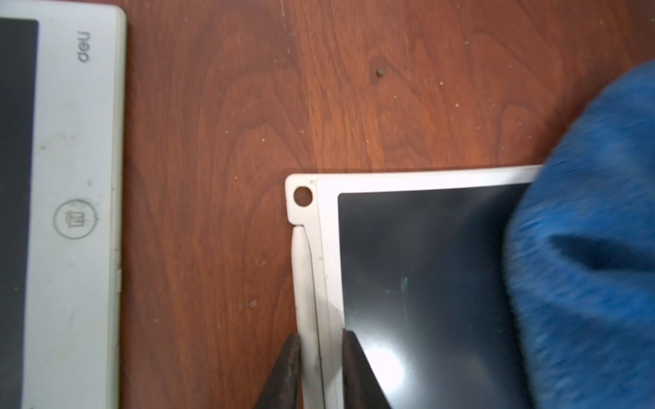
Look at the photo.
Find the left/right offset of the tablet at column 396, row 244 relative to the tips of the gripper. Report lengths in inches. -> 1.3 in right
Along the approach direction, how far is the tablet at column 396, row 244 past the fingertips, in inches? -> 0.7 in
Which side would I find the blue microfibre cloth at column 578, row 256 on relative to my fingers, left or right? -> right
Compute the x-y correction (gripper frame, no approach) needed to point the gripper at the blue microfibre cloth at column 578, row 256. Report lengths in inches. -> 4.1 in right, 1.2 in up
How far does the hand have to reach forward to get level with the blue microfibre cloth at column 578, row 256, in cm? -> 1.2 cm
